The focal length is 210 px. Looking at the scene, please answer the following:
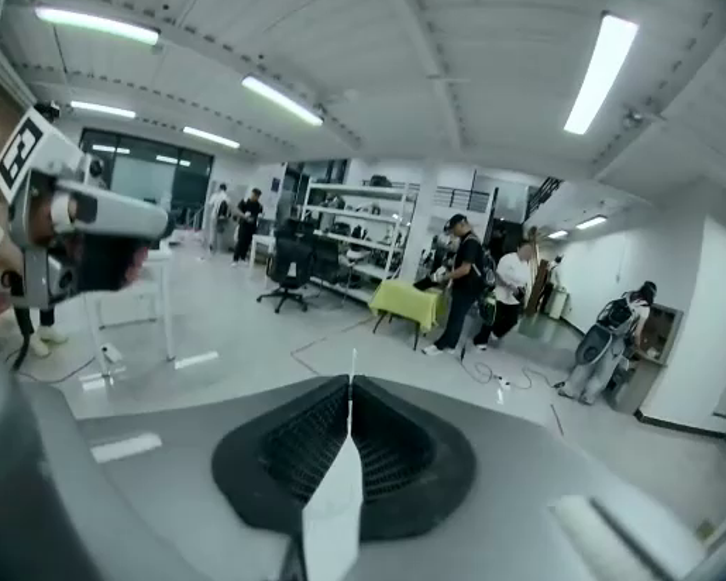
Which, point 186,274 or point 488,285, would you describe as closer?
point 488,285

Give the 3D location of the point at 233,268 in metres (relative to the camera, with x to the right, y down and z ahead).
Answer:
(-2.607, -0.413, 3.861)

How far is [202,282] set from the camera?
9.196 ft

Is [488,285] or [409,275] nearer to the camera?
[488,285]

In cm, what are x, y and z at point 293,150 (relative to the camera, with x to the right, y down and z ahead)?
(-172.4, -351.2, 455.5)

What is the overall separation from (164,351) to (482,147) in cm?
479.7

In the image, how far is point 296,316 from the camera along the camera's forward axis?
267.0cm

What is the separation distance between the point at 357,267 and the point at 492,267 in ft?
6.79

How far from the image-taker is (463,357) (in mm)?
2520

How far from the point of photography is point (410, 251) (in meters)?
3.56

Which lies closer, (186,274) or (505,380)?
(505,380)

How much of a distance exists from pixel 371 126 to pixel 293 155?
253.0cm

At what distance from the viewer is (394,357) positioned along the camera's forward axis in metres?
2.30

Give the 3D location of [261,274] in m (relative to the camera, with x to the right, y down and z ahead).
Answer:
(-2.011, -0.305, 3.962)

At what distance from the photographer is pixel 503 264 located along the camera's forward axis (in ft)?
8.59

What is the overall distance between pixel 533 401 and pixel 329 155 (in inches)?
216.86

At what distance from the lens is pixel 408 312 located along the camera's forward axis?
242.8 cm

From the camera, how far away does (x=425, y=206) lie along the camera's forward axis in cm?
342.3

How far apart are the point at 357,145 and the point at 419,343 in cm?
378.6

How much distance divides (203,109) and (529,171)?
5847 mm

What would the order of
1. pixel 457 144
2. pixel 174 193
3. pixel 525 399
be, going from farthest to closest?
pixel 174 193 → pixel 457 144 → pixel 525 399

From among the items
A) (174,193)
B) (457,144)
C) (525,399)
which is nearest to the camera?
(525,399)

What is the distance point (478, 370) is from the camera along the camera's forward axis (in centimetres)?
232.9
